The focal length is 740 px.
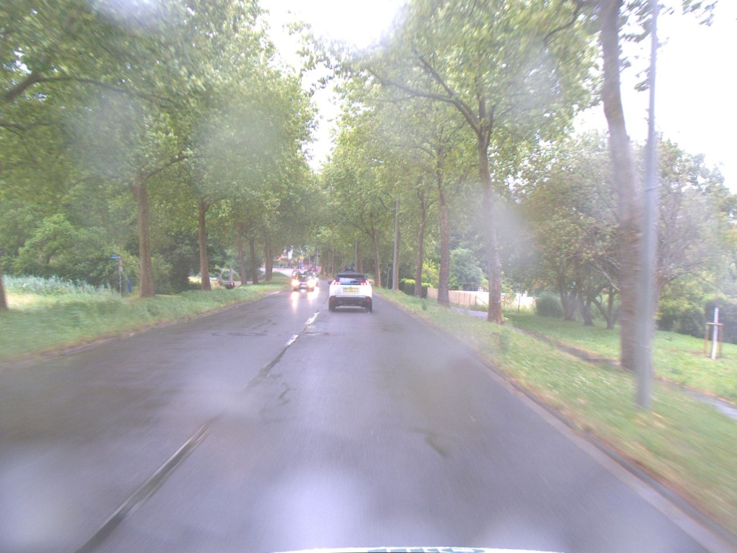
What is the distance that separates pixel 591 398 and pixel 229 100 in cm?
1463

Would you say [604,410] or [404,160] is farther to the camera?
[404,160]

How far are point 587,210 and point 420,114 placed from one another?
14125mm

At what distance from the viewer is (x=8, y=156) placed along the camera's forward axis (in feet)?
73.5

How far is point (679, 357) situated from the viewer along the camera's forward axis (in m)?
27.8

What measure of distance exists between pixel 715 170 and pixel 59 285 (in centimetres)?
5366

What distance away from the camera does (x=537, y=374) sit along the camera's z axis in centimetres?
1060

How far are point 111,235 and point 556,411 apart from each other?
5832cm

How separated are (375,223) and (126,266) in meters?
21.9

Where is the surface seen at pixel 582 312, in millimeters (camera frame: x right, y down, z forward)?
(13230, 2118, 45692)

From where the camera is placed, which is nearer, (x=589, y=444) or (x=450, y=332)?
(x=589, y=444)

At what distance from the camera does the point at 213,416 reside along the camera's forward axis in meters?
8.09

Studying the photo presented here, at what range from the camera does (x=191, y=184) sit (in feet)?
141

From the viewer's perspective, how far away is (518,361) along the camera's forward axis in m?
12.4

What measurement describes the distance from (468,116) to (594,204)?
14631 millimetres

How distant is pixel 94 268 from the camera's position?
58.0 m

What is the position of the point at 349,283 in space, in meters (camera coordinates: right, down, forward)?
(-0.73, 0.27, 29.16)

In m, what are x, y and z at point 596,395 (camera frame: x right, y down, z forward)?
(2.61, 1.29, 8.47)

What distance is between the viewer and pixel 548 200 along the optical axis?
39.2 m

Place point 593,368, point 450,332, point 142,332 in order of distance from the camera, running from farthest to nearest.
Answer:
1. point 450,332
2. point 142,332
3. point 593,368

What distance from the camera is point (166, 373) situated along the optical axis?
11399 millimetres

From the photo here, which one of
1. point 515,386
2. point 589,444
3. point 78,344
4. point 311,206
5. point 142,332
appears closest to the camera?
point 589,444

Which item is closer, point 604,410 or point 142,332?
point 604,410
